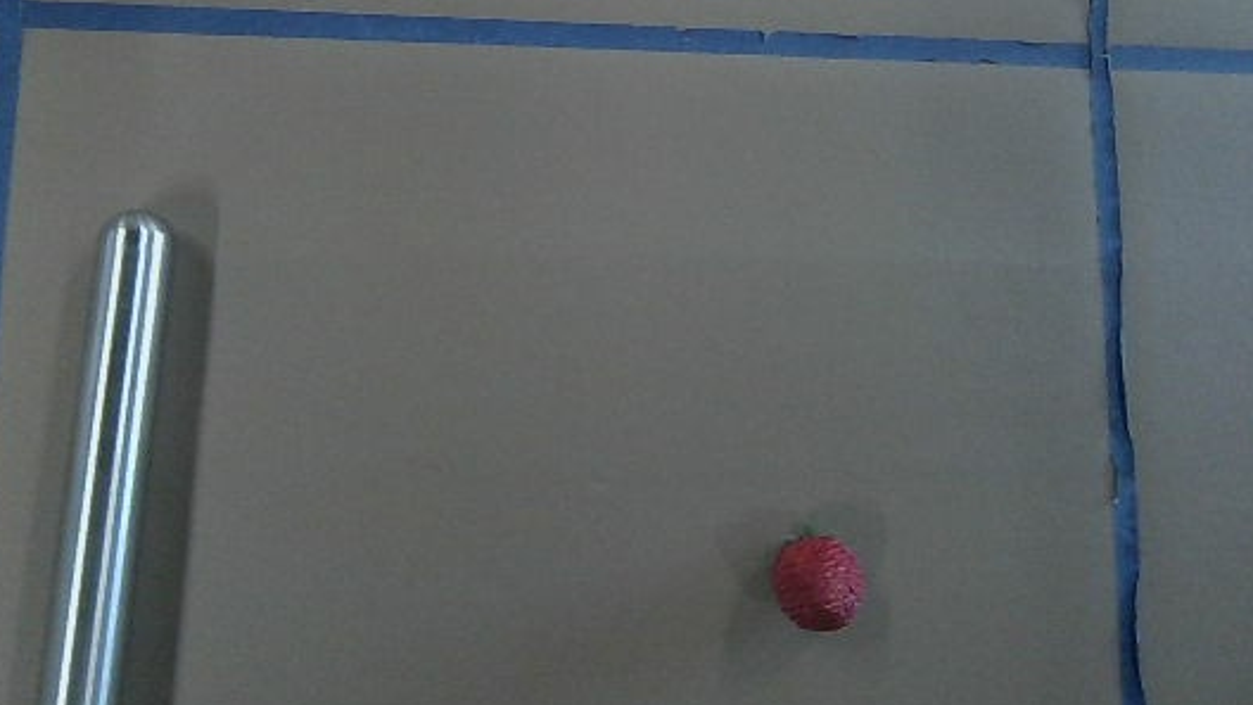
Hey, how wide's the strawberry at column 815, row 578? 3 centimeters.
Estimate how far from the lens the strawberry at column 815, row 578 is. 36 centimeters.
